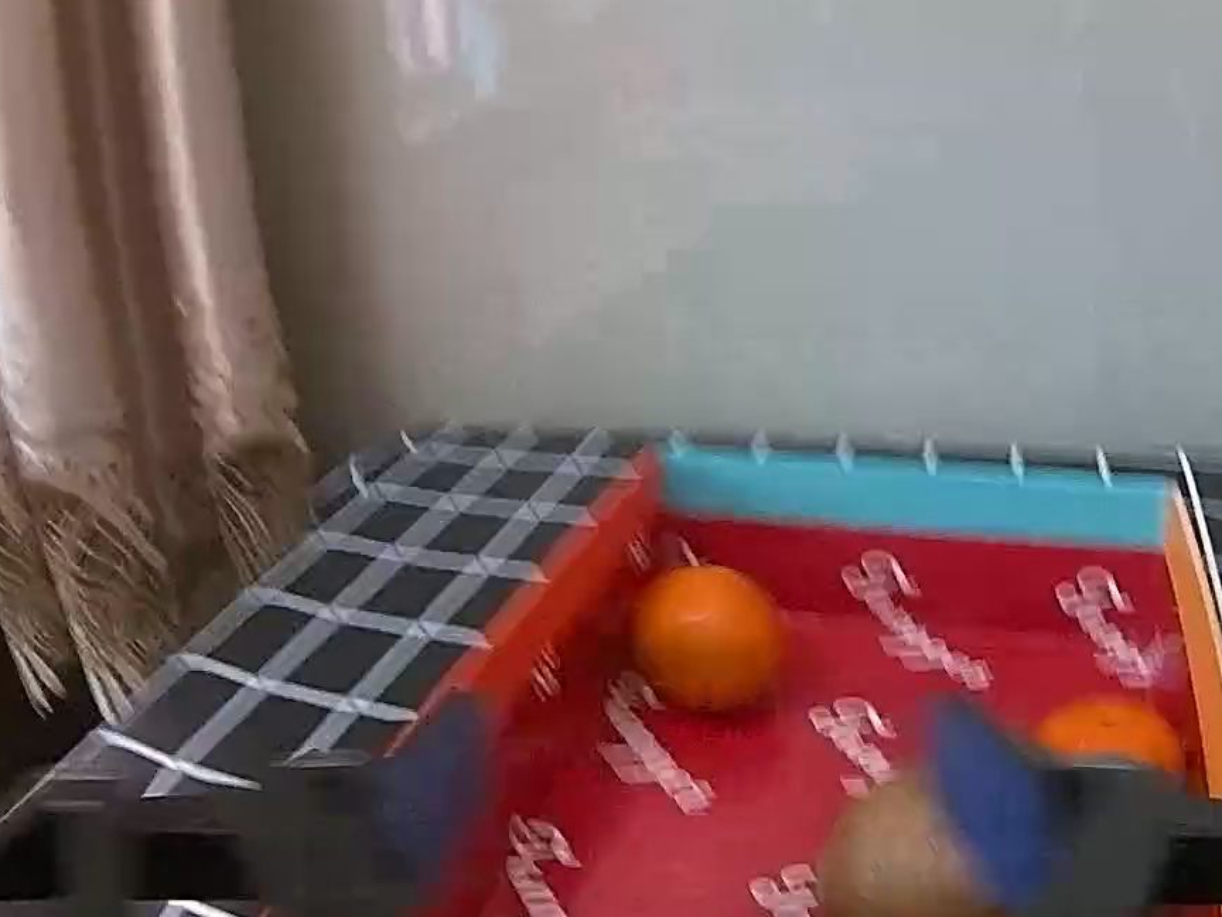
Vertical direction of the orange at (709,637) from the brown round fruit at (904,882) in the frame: up
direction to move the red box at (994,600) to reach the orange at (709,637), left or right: left
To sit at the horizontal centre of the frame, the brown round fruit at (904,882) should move left.
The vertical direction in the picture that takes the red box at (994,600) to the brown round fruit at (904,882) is down.
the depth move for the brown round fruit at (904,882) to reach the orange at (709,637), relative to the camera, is farther
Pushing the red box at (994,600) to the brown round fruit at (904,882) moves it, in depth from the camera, closer
